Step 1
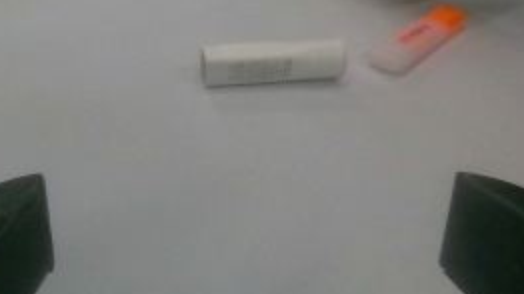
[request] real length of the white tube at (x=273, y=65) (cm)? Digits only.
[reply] 9.0
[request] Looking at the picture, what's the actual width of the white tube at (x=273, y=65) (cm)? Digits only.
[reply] 2.4
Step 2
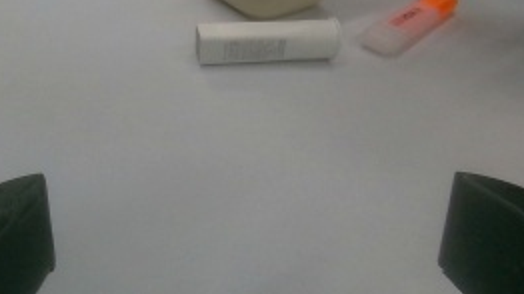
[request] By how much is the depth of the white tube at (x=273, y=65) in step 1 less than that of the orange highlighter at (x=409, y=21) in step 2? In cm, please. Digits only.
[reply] 4.3
